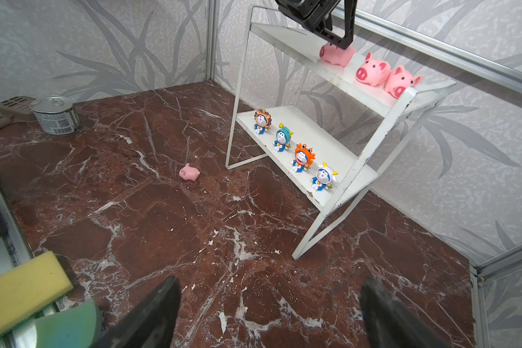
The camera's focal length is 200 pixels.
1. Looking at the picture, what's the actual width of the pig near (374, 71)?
37 millimetres
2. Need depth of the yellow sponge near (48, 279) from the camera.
297 millimetres
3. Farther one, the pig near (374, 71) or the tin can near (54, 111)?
the tin can
